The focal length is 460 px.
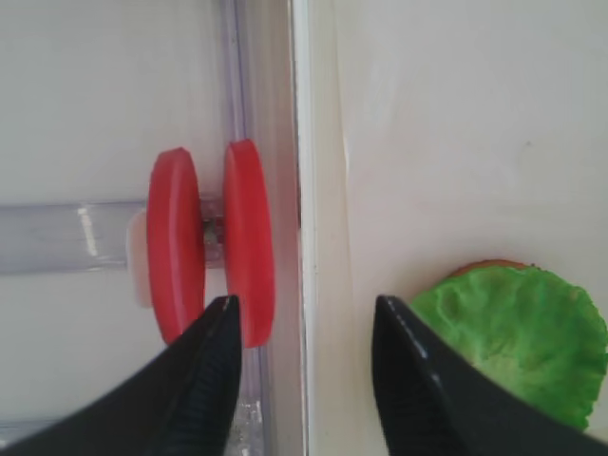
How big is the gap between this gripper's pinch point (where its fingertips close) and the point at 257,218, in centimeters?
4.5

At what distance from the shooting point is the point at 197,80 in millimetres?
218

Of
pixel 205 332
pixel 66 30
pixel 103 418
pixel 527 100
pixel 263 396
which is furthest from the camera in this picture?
pixel 263 396

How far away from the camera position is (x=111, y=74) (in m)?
0.215

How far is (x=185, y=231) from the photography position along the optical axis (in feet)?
0.534

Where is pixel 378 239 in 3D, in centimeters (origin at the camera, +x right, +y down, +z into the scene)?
(3.8, 1.7, 24.2)

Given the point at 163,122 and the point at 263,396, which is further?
the point at 263,396

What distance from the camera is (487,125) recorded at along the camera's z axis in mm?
234

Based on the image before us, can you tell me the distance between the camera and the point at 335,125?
0.749ft

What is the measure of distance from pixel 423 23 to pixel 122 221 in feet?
0.568

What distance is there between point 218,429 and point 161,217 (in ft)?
0.248

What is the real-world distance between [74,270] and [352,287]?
14.0cm

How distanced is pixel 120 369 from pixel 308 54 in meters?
0.185

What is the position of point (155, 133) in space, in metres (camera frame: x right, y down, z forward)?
(-0.071, -0.035, 0.221)

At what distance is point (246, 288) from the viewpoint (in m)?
0.157

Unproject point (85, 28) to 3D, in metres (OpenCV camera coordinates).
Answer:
(-0.099, -0.080, 0.210)

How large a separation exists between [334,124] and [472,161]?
73mm

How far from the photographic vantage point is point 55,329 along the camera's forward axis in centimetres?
23.6

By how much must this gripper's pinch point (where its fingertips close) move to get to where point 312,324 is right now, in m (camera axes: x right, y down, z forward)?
(0.003, 0.034, 0.123)

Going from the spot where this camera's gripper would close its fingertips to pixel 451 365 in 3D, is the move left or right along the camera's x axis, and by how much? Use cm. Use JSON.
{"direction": "right", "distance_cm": 2.5}

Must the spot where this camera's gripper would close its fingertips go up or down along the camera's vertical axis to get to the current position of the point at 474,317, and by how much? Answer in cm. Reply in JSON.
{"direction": "down", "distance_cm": 2.7}

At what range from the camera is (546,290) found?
9.07 inches

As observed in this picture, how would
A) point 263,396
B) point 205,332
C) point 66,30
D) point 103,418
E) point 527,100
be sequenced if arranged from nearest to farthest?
point 103,418
point 205,332
point 66,30
point 527,100
point 263,396

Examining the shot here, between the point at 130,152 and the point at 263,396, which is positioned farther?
the point at 263,396

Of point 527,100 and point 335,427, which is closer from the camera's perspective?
point 527,100

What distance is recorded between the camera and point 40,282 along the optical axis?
0.756ft

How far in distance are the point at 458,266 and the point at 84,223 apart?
0.191 meters
